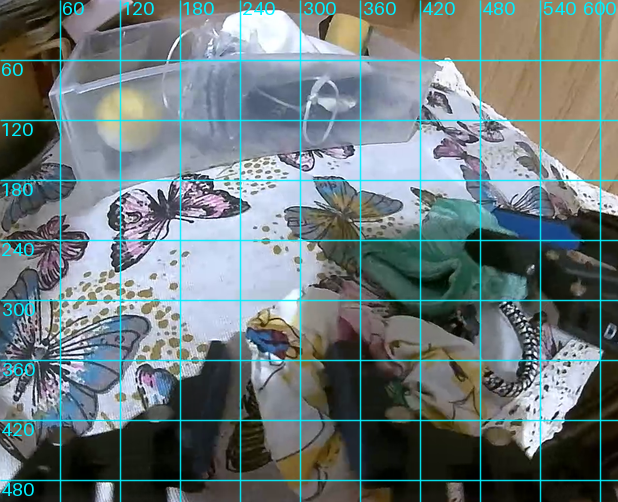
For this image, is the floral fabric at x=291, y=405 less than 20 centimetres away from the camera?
Yep
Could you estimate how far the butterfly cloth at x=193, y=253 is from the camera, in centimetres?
15.5
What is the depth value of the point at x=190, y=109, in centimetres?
16.2
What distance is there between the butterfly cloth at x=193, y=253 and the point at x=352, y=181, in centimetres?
11.0
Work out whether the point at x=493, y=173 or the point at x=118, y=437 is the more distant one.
point at x=493, y=173
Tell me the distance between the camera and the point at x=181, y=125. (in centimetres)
16.8
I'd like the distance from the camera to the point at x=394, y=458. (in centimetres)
6.4
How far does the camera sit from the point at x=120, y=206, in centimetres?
16.9
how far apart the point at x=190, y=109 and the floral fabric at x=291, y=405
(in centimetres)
15.3
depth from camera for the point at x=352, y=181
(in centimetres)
21.1
